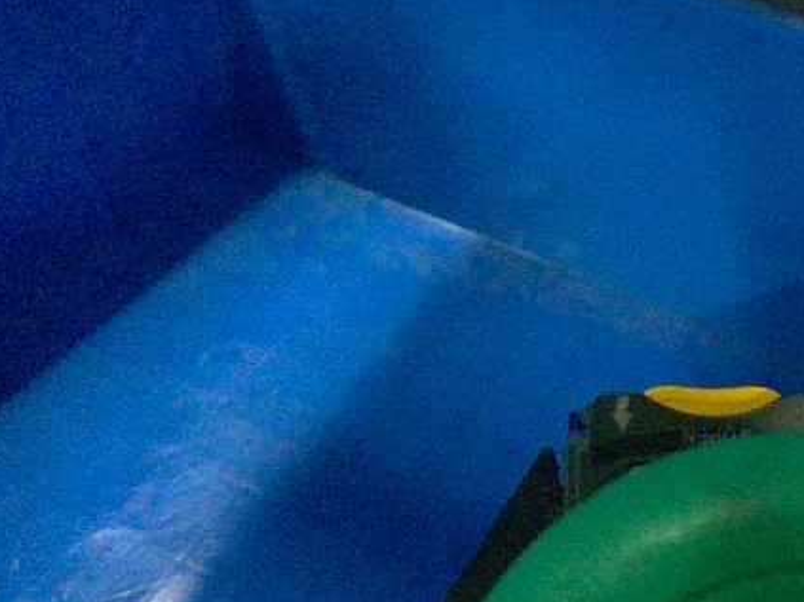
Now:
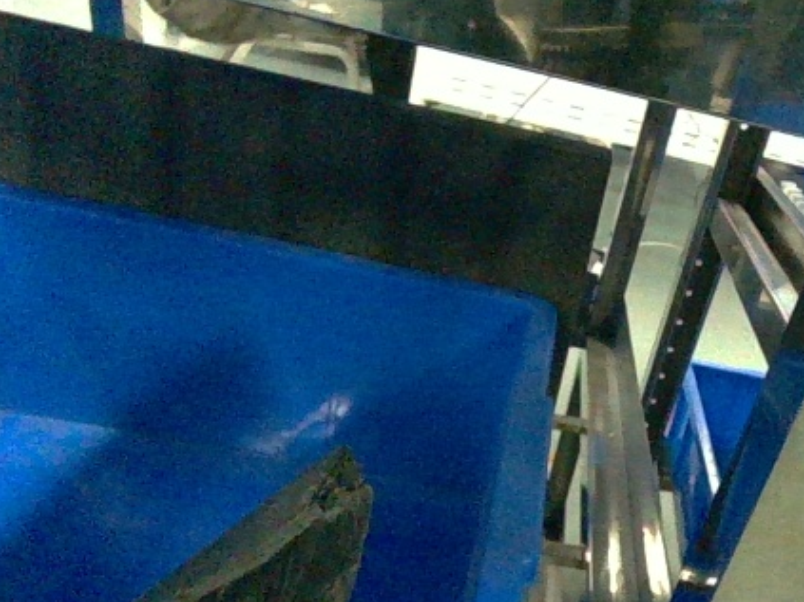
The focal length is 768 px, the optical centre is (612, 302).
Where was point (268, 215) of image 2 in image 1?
out of view
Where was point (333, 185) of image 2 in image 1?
out of view
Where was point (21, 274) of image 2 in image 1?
[406, 18]
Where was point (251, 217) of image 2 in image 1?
out of view
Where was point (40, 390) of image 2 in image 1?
[411, 177]
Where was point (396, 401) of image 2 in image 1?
out of view
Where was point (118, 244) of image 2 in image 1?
out of view
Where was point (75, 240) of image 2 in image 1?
out of view
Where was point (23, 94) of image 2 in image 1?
out of view
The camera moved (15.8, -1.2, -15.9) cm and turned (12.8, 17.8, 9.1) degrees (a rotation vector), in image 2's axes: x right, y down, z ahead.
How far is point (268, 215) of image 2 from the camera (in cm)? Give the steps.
Match in image 1: out of view, so can't triangulate
Depth by eye: about 48.8 cm
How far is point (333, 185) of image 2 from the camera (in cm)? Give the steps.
Match in image 1: out of view, so can't triangulate
Depth by eye: about 48.0 cm
